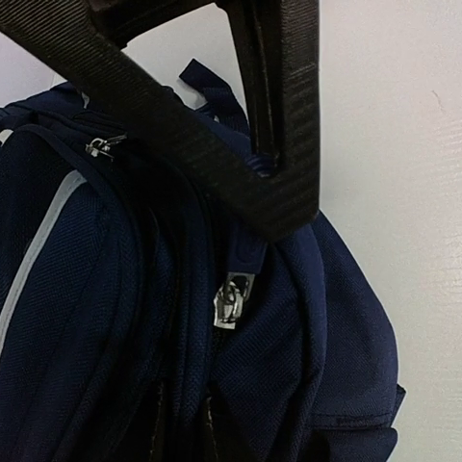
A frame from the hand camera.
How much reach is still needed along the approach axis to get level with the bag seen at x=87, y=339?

approx. 0.8 cm

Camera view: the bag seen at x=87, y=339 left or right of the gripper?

left

